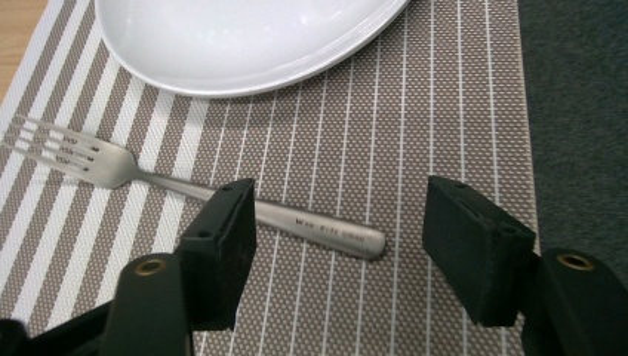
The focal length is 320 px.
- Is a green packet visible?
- no
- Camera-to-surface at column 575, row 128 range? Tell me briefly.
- 79.0 centimetres or so.
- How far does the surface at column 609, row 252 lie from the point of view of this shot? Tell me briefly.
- It's 69.4 centimetres away.
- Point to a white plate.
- column 237, row 37
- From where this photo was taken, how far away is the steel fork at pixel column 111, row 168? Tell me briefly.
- Somewhere near 17.3 centimetres.
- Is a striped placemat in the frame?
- yes
